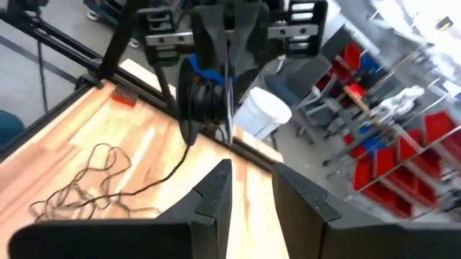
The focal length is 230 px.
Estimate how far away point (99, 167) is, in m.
0.494
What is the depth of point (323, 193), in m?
0.073
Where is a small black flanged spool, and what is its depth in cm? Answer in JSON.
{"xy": [202, 99], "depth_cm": 17.0}
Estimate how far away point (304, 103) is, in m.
3.146
